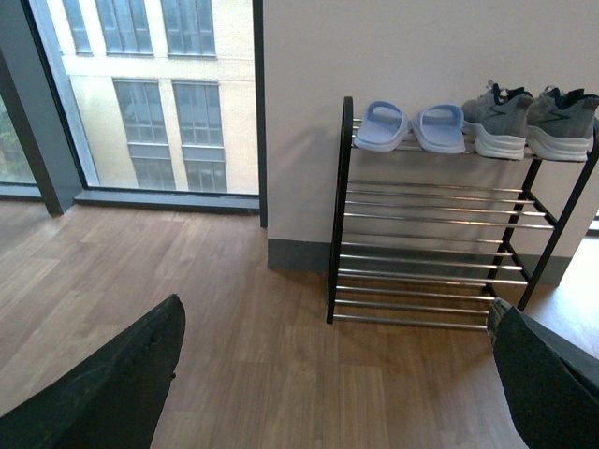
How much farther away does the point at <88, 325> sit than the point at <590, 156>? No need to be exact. Roughly 21 cm
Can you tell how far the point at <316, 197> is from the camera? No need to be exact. Roughly 108 cm
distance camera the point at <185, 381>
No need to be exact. Roughly 83 cm
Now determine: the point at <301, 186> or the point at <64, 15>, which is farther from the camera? The point at <64, 15>
